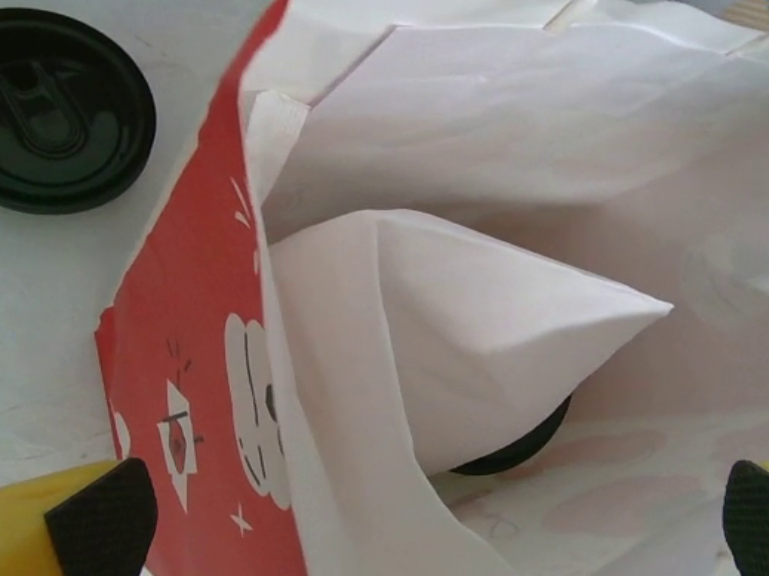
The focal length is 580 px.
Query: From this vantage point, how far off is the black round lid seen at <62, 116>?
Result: 0.273 metres from the camera.
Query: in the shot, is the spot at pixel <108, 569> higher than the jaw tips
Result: No.
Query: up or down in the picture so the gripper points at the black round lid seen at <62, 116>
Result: Should be up.
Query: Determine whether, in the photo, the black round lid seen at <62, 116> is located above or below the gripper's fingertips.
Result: The black round lid seen at <62, 116> appears above the gripper's fingertips in the photo.
